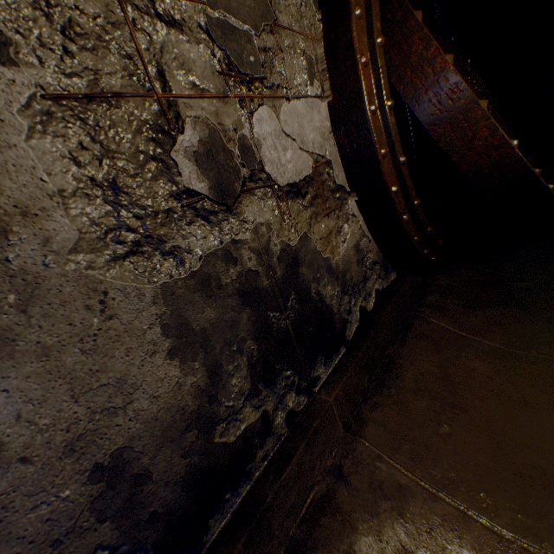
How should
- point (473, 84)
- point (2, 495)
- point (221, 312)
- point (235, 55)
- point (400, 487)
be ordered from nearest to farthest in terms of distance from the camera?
point (2, 495) < point (221, 312) < point (235, 55) < point (400, 487) < point (473, 84)

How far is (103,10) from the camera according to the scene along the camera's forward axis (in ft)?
2.64

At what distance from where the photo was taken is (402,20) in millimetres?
1606

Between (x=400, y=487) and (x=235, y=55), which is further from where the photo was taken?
(x=400, y=487)

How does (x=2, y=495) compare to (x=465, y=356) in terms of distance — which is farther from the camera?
(x=465, y=356)

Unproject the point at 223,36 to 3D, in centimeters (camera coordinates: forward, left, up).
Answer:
(114, 22, 98)

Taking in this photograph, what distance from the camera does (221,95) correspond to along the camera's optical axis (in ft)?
3.68

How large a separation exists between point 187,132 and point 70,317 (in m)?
0.72

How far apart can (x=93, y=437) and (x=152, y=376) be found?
0.20 meters

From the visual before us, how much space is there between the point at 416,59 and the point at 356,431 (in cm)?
214

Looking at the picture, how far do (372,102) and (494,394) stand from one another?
192cm

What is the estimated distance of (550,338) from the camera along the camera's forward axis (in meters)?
2.02

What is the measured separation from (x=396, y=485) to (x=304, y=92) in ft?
6.79

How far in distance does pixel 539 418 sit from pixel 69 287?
2.28m

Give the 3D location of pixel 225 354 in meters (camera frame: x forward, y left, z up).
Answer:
(1.09, 0.20, -0.31)

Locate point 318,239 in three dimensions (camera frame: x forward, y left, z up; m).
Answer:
(1.62, -0.24, 0.22)

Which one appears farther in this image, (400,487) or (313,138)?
(313,138)

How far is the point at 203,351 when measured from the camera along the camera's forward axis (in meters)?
1.02

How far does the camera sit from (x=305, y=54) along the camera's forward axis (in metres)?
1.58

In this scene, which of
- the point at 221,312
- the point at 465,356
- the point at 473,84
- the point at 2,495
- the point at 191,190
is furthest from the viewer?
the point at 473,84

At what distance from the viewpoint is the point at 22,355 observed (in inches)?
25.8

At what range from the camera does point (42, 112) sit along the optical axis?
2.29 ft

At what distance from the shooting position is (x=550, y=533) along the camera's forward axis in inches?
44.1
